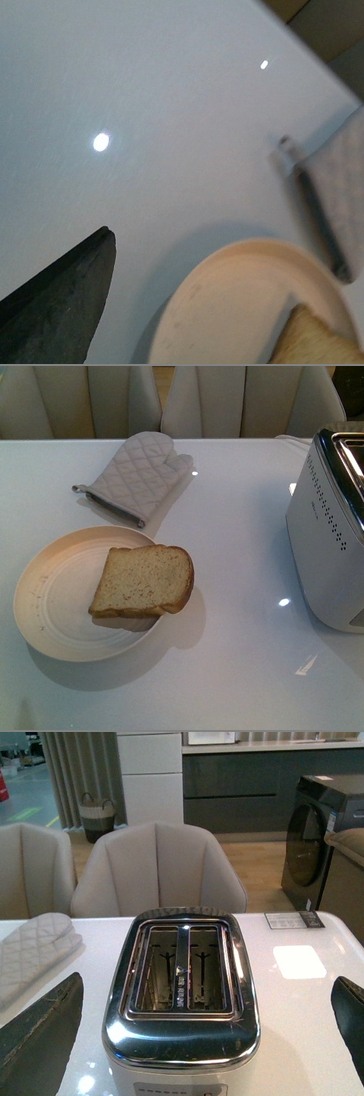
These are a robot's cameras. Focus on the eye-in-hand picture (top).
Counting only the direction the gripper points, the plate @ column 226, row 304 is ahead of the jaw tips by 131 millimeters.
The gripper's vertical error to the plate @ column 226, row 304, expressed in its own frame, is 190 millimeters down.
The remaining forward travel before the fingers are even with the bread @ column 318, row 348 is 115 millimeters.
Laterally, the plate @ column 226, row 304 lies away from the gripper tips by 8 millimeters to the left.
